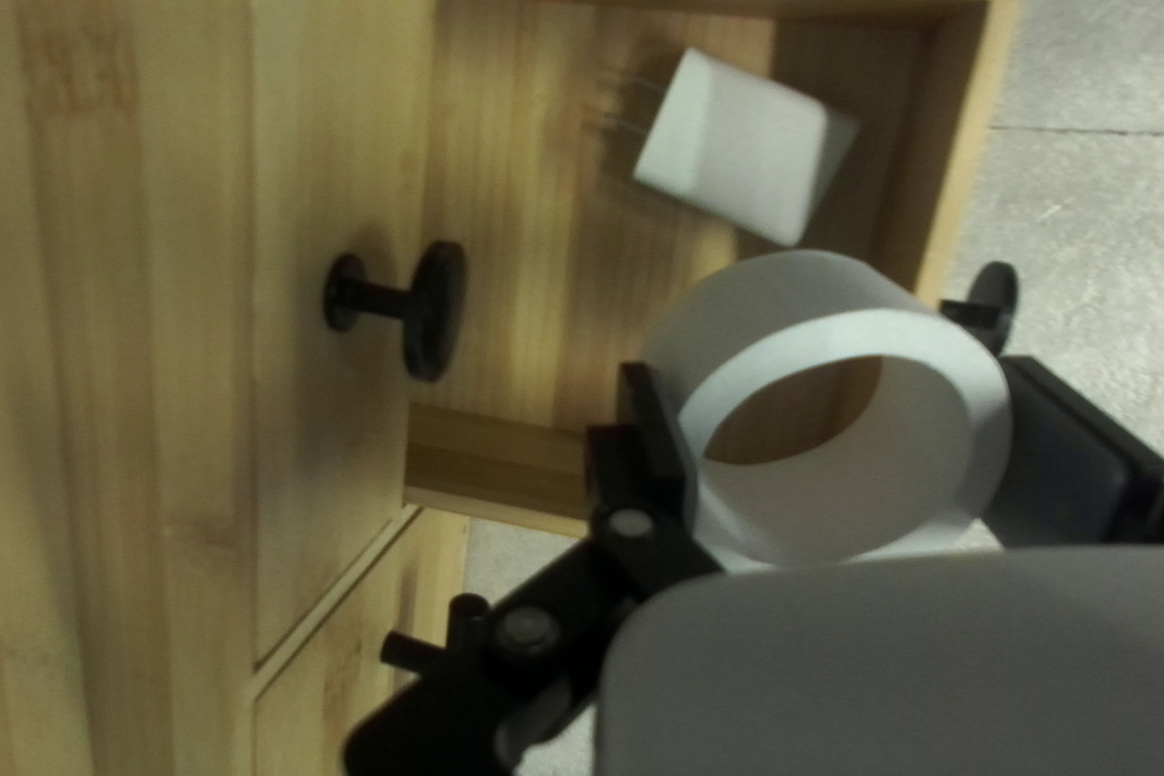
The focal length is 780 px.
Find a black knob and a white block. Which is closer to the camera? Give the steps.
Black knob: pixel (434, 310), depth ≈ 15.7 cm
White block: pixel (735, 150), depth ≈ 21.7 cm
Comparison: 15.7 < 21.7
Closer: black knob
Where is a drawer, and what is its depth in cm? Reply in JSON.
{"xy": [967, 144], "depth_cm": 17.2}
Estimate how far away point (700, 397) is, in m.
0.135
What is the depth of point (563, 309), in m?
0.265
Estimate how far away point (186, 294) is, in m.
0.133
